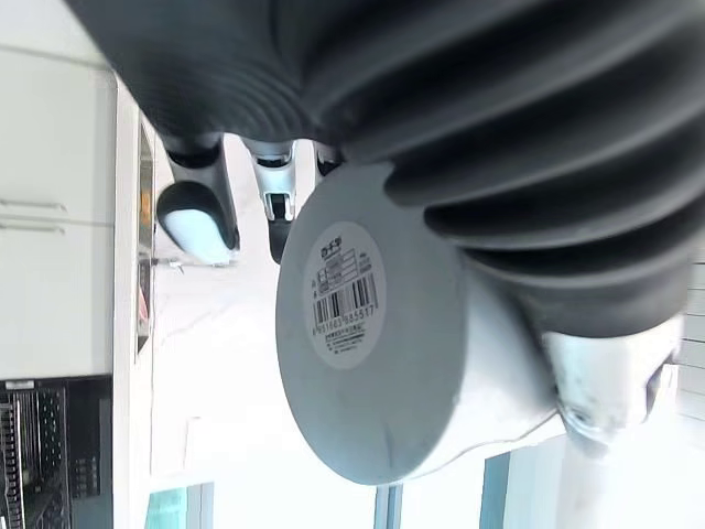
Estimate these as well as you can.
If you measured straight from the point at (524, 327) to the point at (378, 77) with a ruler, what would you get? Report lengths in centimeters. It comes to 6 centimetres.
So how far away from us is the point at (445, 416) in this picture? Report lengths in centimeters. About 7 centimetres from the camera.
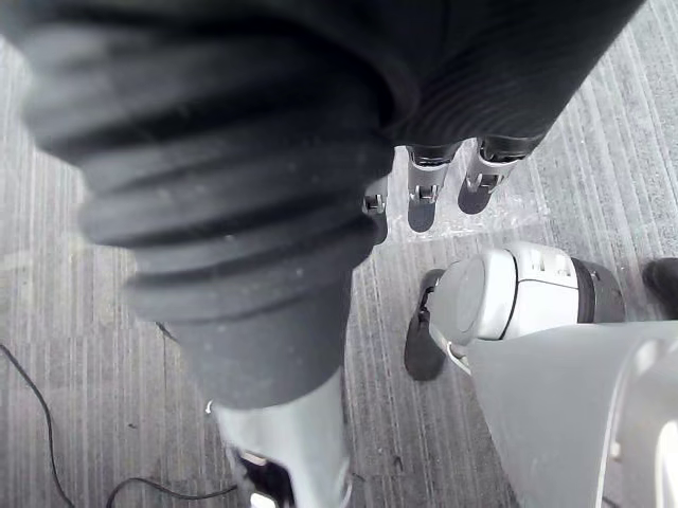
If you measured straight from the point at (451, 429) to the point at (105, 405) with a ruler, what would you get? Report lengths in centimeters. It comes to 68 centimetres.
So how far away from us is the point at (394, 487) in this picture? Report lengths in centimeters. About 55 centimetres from the camera.
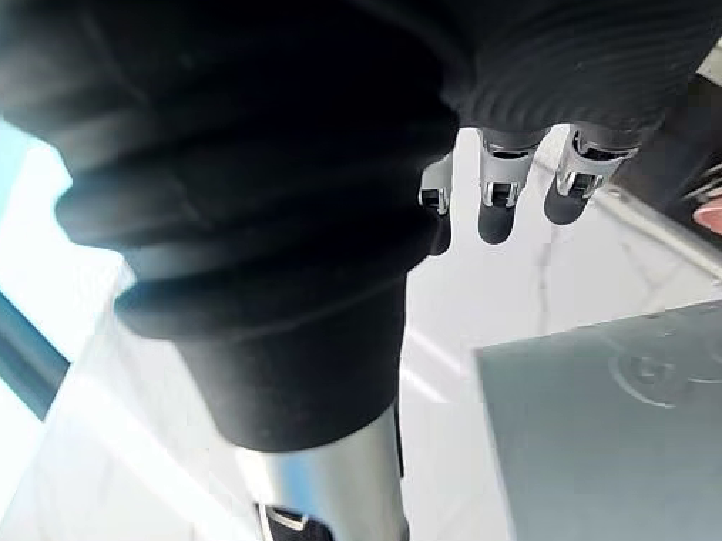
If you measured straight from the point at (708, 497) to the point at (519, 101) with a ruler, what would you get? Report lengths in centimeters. It comes to 8 centimetres.
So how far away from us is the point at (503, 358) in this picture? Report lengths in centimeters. About 8 centimetres from the camera.
